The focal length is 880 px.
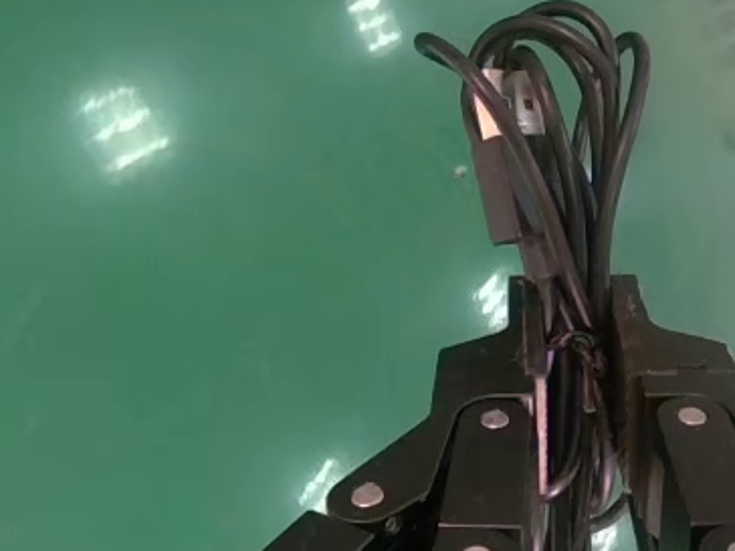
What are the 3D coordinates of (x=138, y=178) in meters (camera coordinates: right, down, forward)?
(-0.137, -0.059, 0.573)

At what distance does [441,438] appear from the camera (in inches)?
4.47

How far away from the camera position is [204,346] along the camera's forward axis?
1.937 feet

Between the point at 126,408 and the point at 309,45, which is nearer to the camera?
the point at 126,408

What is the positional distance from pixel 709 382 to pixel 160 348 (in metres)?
0.481

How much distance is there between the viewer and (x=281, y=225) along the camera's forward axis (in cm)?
66.0

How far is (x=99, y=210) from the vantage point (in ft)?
1.803

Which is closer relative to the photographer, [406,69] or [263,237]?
[263,237]

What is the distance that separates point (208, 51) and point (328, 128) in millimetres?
119

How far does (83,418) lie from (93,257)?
9.3cm

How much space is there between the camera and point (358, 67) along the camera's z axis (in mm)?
759

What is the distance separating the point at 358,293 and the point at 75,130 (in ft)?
0.827

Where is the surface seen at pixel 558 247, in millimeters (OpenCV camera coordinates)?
(31, -5, 141)

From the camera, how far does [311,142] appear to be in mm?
700

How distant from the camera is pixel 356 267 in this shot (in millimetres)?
716

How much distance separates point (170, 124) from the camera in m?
0.600

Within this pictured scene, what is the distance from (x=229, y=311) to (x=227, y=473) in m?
0.106

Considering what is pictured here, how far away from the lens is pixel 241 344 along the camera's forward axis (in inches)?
24.18

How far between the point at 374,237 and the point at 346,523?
64.4 centimetres

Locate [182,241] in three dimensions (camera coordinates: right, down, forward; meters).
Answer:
(-0.115, -0.021, 0.591)
